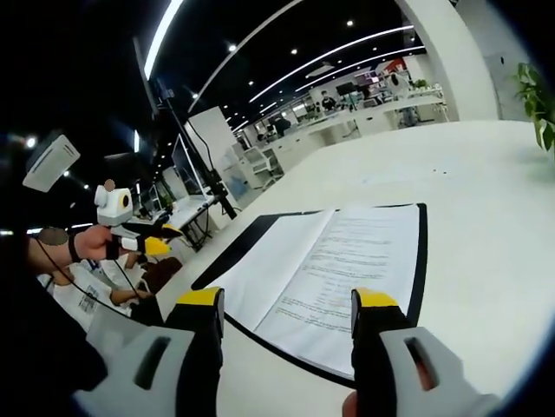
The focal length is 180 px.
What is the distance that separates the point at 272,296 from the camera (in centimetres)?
27.0

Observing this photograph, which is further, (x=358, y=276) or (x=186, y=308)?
(x=358, y=276)

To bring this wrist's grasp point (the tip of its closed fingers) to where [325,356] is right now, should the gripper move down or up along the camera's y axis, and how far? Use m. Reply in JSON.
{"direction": "down", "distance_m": 0.093}

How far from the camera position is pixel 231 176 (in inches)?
164.89

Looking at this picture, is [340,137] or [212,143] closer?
[340,137]

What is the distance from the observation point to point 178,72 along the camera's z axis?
7.234 feet

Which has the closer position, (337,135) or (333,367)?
(333,367)

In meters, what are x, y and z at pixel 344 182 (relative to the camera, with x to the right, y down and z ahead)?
(0.181, -0.092, 0.528)

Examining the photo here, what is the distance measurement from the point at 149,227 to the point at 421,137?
934 millimetres

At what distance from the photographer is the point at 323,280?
253 mm

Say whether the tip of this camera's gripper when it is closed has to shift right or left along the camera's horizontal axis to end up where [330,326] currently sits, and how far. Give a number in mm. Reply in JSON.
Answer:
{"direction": "right", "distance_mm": 50}

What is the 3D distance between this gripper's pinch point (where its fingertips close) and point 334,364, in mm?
106

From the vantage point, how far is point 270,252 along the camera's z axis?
1.292 feet

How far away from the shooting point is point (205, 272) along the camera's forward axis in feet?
1.475

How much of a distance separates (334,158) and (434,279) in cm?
72.4

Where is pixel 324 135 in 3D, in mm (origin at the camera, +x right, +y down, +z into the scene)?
(683, -1325, 2896)

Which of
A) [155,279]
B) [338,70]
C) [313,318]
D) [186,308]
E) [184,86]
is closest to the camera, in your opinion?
[186,308]

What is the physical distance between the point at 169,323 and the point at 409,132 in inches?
38.31

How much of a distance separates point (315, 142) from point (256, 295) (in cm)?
272.4

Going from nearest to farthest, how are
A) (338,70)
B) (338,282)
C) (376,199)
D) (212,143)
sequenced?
(338,282) → (376,199) → (212,143) → (338,70)

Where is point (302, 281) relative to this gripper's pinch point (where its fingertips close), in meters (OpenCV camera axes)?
(0.023, 0.045, 0.147)

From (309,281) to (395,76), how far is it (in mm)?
4720

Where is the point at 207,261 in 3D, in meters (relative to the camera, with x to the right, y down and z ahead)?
(-0.230, 0.147, 0.500)

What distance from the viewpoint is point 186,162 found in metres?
0.545

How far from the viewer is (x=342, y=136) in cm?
351.5

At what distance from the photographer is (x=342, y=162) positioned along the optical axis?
69.6 cm

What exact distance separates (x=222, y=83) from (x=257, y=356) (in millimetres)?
4944
